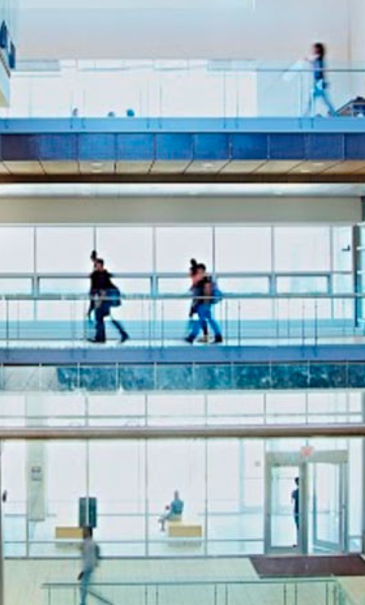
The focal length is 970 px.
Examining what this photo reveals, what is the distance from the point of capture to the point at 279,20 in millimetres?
22374

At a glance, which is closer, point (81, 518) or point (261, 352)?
point (81, 518)

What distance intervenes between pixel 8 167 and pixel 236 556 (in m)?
15.3

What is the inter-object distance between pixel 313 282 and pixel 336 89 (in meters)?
6.43

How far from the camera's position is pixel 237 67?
54.4 feet

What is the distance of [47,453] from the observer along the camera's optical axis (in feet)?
10.2

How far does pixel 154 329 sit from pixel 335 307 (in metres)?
3.12

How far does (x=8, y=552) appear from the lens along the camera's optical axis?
2.72 m

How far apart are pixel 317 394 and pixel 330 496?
39.0 ft

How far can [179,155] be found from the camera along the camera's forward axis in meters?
16.7

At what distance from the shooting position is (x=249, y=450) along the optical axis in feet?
10.3

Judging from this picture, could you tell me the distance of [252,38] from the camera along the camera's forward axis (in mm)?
22492

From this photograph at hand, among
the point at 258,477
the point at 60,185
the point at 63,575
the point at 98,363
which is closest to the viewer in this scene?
the point at 63,575

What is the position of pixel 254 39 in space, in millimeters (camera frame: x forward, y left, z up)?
(22494, -1696, 6148)

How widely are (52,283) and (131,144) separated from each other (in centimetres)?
626

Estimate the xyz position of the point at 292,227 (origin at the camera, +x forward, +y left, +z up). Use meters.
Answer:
(22.32, -2.53, 1.73)

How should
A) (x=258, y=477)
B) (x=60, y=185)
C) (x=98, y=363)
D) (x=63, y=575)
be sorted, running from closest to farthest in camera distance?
(x=63, y=575), (x=258, y=477), (x=98, y=363), (x=60, y=185)

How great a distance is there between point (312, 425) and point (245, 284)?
19880mm

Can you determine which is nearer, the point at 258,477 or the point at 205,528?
the point at 205,528

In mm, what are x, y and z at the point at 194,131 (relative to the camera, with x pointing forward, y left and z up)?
(16709, -215, 2970)

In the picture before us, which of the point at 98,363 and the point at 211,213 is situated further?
the point at 211,213

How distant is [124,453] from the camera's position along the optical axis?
9.93ft

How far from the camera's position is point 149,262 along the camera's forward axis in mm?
22269
